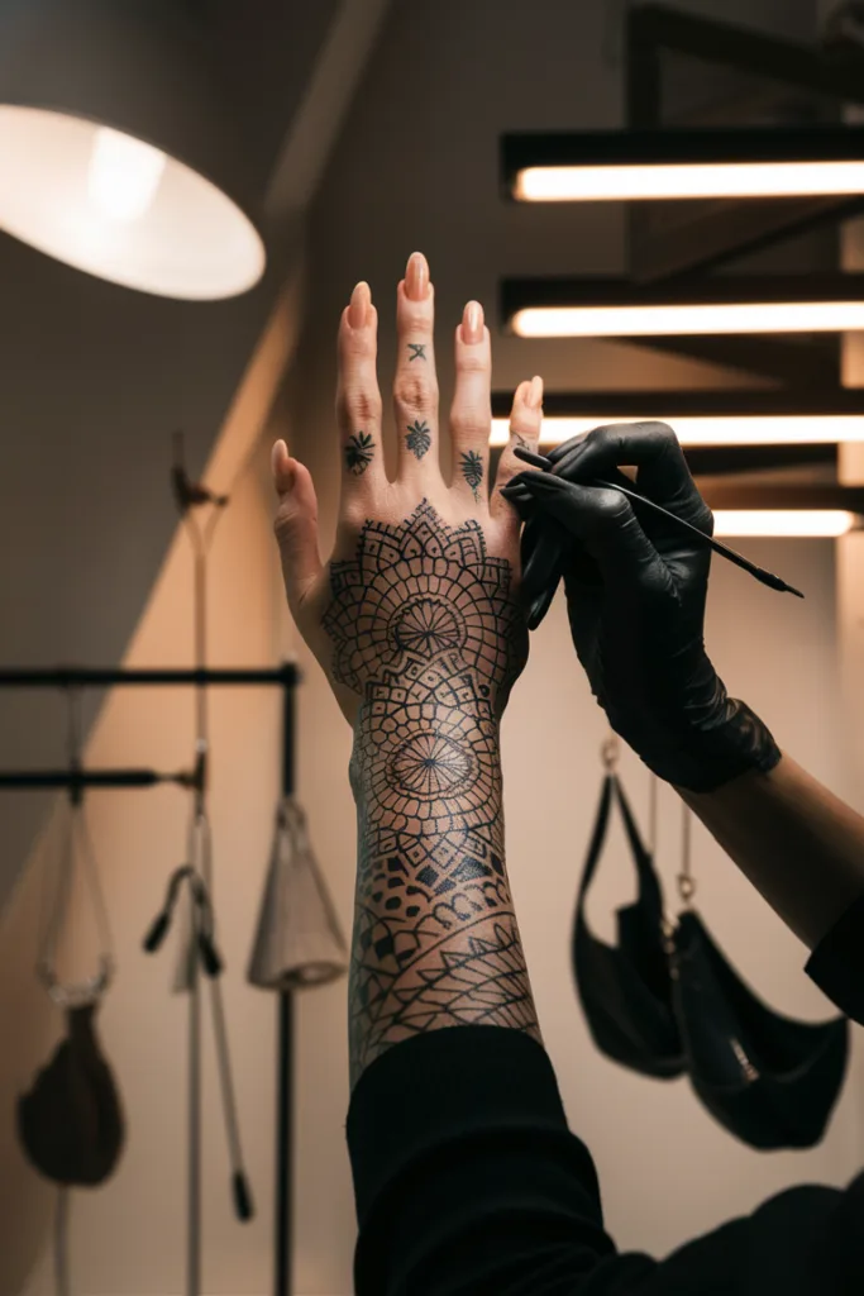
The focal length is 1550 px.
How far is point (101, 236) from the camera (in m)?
0.909
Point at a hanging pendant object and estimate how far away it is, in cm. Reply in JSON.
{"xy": [295, 915], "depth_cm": 116.8}
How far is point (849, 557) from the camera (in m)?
1.384
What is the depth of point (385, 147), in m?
1.449
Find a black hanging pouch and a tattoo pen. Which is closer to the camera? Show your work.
Black hanging pouch: at (628, 965), depth ≈ 118.0 cm
Tattoo pen: at (679, 522), depth ≈ 58.3 cm
Depths: 58.3 < 118.0
Closer: tattoo pen
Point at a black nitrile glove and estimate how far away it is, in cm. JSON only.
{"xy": [639, 601], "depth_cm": 59.0}
